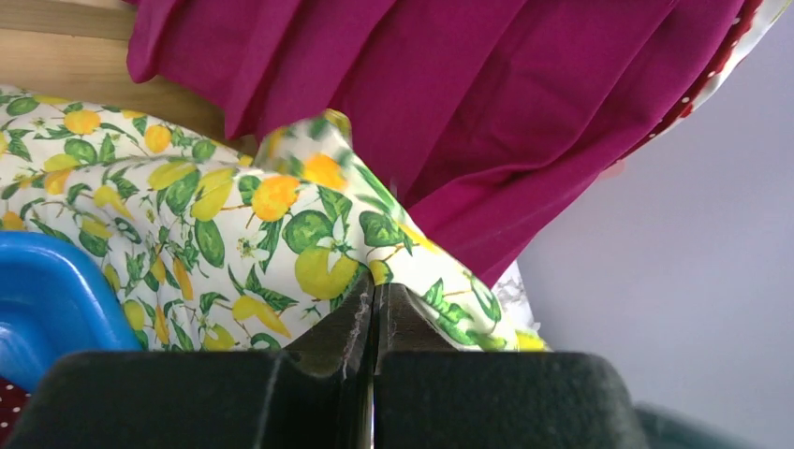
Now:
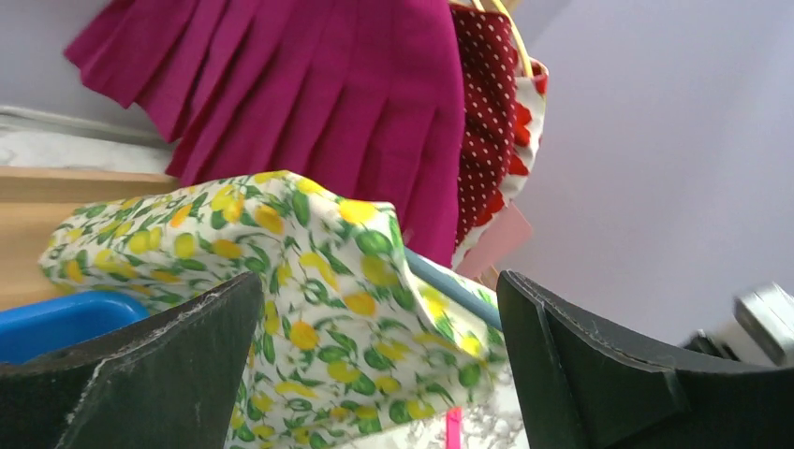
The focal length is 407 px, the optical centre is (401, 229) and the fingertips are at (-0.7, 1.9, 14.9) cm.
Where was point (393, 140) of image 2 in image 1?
[541, 52]
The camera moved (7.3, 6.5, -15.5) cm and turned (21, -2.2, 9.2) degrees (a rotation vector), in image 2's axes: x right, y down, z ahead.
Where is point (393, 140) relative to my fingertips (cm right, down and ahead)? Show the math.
Same point in image 1: (541, 52)
Lens distortion: small
Without the rotation = (541, 52) rotated by (-21, 2.2, -9.2) degrees = (529, 190)
Shift in x = 529 − 393 = 136 px
Pixels from centre = 529 − 401 = 128 px
Depth = (focal length × move right − pixels from centre × move ahead) / shift = (407 × 7.3 − 128 × (-15.5)) / 136 = (2971.1 − (-1984)) / 136 = 4955.1 / 136 = 36.4 cm
Right of the camera = (x − centre x) × depth / focal length = (393 − 401) × 36.4 / 407 = -0.7 cm
Down from the camera = (y − centre y) × depth / focal length = (140 − 229) × 36.4 / 407 = -8.0 cm
Offset = (right, down, depth) − fingertips = (-0.7, -8.0, 36.4) − (-0.7, 1.9, 14.9) = (0.0, -9.9, 21.5) cm
Would closing now pinch that exact spot? no
